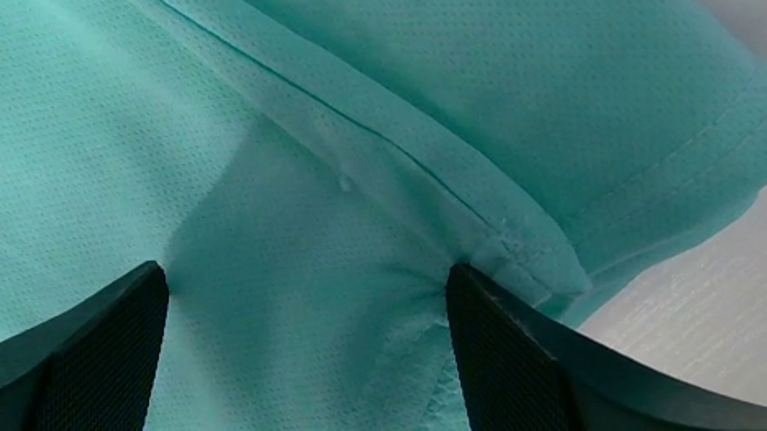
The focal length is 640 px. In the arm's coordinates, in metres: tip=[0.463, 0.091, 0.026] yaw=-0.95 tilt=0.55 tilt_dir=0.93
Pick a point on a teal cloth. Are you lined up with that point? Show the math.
Teal cloth: pixel (307, 58)
Spot straight below the gripper: (303, 274)
Gap right in the picture ≈ 0.001 m
Gap up in the picture ≈ 0.050 m
Picture right, in the arm's axes = (cos(yaw), sin(yaw)) = (cos(-0.95), sin(-0.95)) = (0.582, -0.813)
Picture up, in the arm's axes = (-sin(yaw), cos(yaw)) = (0.813, 0.582)
Move = gap right · picture right + gap up · picture up = 0.001 · (0.582, -0.813) + 0.050 · (0.813, 0.582) = (0.041, 0.028) m
Goal = tip + move = (0.463, 0.091) + (0.041, 0.028) = (0.504, 0.119) m
Length of the move = √(0.041² + 0.028²) = 0.050 m
Lined up (within 0.02 m)? 0.050 ≥ 0.02, so no
